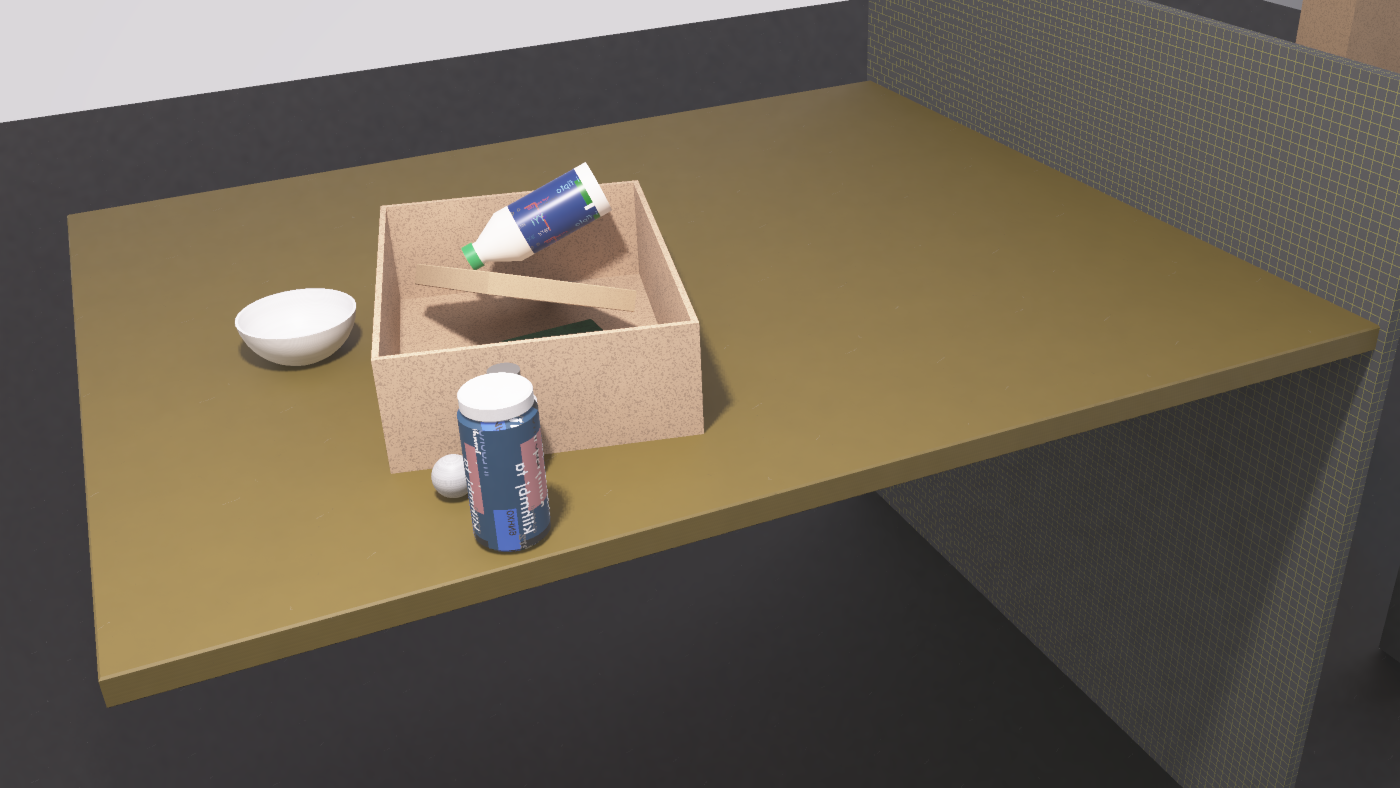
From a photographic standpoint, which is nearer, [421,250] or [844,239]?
[421,250]

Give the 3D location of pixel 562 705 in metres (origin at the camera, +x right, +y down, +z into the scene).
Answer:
(-0.221, 0.502, 2.191)

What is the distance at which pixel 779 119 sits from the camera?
2.186 m

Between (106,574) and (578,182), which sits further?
(578,182)

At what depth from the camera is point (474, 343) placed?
151.0 centimetres

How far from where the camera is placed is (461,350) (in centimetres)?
123.4

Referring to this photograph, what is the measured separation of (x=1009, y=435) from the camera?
4.310 ft

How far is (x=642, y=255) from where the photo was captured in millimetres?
1602

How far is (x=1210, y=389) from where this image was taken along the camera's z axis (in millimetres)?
1402

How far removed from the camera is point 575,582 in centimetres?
248.0

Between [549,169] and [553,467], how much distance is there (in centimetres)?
84.5

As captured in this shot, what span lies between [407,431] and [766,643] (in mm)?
1179

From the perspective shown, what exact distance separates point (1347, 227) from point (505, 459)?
3.172 feet

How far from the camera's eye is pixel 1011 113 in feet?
6.564

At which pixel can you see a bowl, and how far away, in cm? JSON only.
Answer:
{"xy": [297, 321], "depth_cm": 154.0}

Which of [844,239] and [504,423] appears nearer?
[504,423]

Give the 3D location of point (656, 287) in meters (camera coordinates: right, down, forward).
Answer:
(-0.048, -0.118, 1.505)

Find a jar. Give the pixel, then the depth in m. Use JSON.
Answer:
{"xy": [503, 461], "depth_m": 1.111}

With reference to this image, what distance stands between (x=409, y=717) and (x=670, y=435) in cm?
108.0
